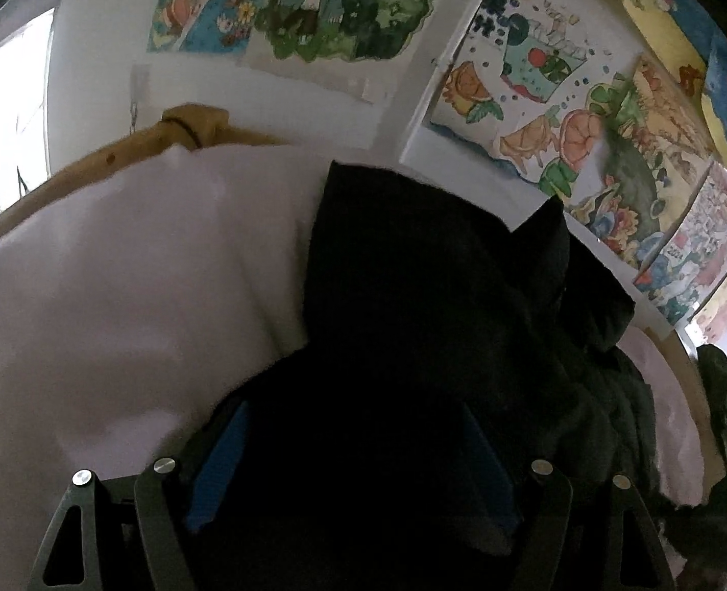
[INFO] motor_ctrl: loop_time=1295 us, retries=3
[request] i need the depth for the white sheet at (93,305)
(Unit: millimeters) A rough figure will do.
[reply] 112 millimeters
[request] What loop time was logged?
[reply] The logged loop time was 1295 us.
[request] camera to pixel (153,174) distance pls
(Unit: millimeters) A rough figure will do.
[reply] 205 millimeters
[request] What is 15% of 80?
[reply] It's 12.
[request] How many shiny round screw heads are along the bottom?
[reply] Four
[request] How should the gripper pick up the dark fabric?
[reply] Pinch a raised fold and lift gently.
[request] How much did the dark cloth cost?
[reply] Can't tell from the photo.
